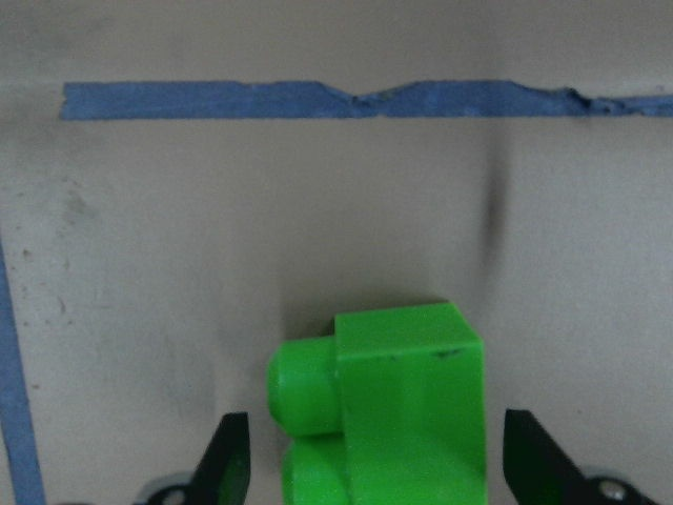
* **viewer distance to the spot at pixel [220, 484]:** 0.115 metres
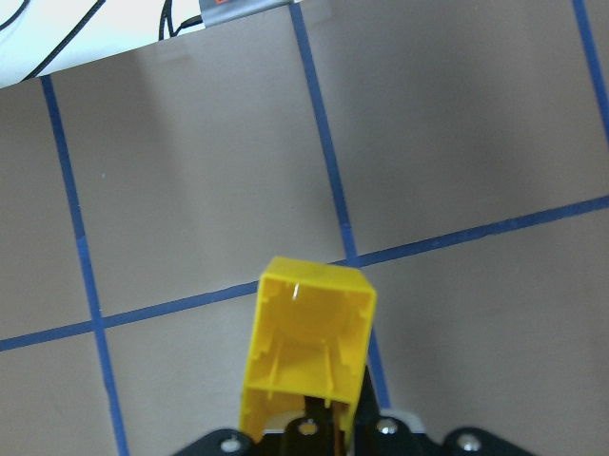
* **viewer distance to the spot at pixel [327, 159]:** 0.393 metres
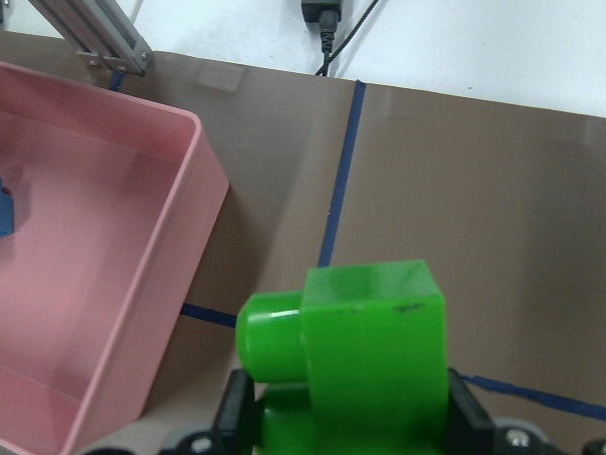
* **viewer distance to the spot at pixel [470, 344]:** 0.359 metres
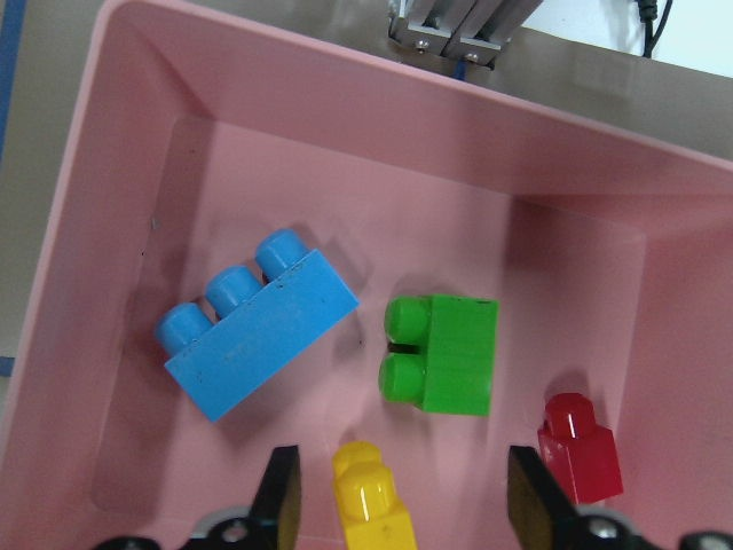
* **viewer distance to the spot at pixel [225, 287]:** 0.276 metres
